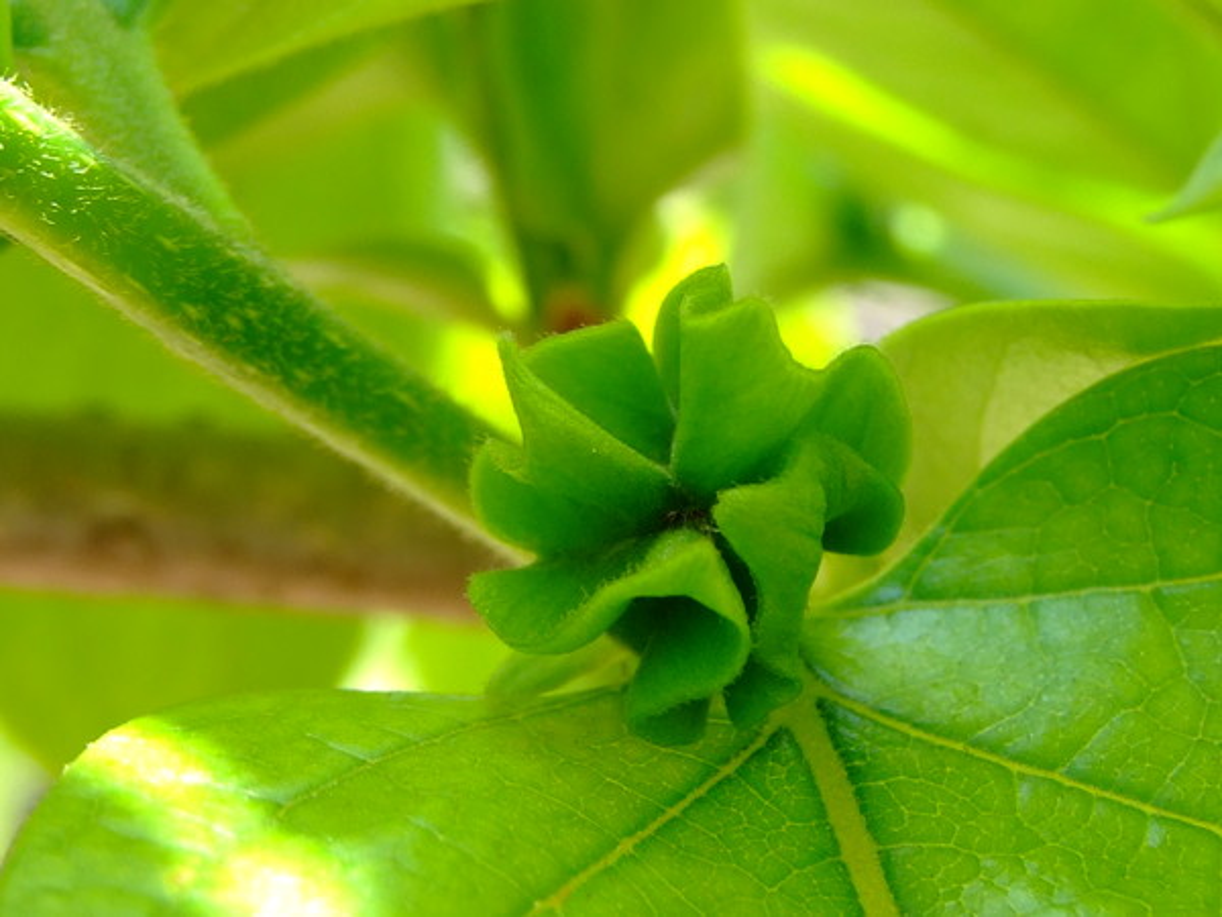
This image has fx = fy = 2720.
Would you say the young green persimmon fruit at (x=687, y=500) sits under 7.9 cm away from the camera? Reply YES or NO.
NO
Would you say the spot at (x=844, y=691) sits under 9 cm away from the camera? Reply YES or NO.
NO
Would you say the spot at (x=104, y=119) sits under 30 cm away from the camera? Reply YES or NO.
YES
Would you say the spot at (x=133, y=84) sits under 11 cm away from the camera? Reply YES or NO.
NO
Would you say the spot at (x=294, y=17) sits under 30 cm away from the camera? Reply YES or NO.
YES
